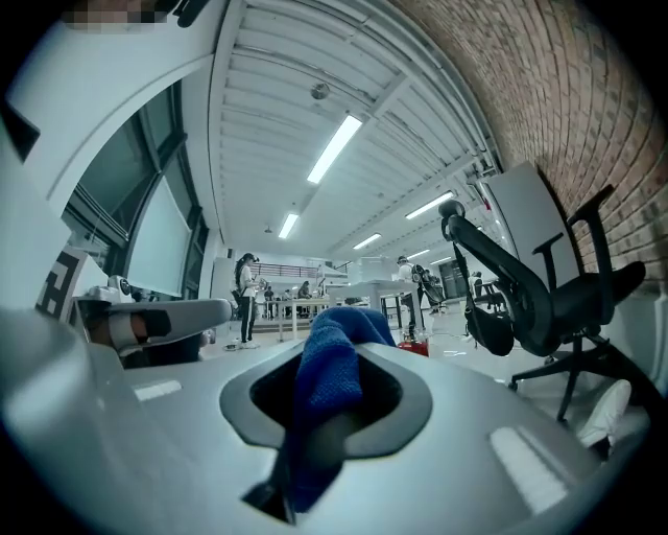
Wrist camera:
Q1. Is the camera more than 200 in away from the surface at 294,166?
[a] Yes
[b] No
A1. b

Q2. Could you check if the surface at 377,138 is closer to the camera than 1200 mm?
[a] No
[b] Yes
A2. a

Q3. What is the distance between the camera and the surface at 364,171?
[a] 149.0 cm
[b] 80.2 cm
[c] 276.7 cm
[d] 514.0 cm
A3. c

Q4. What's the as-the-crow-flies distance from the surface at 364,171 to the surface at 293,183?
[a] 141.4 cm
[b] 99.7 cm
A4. a

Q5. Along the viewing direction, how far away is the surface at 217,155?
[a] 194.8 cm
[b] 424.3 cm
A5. a

